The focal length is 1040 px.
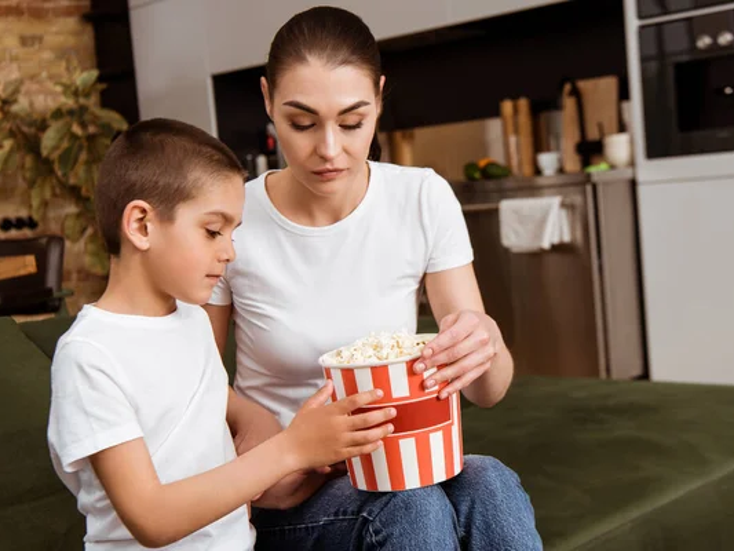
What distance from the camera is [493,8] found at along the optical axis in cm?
429

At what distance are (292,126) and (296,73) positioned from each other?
74 millimetres

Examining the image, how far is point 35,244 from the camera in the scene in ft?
15.4

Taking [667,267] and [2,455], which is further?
[667,267]

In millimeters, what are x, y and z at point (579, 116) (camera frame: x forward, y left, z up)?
(4290, -870, 652)

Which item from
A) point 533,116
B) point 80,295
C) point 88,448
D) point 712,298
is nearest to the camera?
point 88,448

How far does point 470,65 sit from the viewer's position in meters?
5.10

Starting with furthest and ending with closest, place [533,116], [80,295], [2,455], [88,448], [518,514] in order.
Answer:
[80,295] > [533,116] > [2,455] > [518,514] > [88,448]

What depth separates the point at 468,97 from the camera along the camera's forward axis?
512 centimetres

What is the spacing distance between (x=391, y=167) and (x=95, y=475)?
72 centimetres

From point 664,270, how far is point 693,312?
188 mm

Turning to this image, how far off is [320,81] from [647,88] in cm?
271

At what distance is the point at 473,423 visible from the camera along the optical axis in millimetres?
2173

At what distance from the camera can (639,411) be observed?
7.04 feet

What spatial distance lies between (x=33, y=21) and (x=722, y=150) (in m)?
4.49

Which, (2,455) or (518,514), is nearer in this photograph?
(518,514)

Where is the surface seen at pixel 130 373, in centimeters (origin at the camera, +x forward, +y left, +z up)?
(116, 27, -11)

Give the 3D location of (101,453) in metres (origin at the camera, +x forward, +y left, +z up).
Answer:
(1.10, 0.28, -0.19)

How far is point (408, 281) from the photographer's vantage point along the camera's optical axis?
1.58 m

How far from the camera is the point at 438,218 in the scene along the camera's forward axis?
1.58m

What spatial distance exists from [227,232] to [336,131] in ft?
0.92

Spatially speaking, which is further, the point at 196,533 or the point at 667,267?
the point at 667,267

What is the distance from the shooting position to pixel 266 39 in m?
5.33
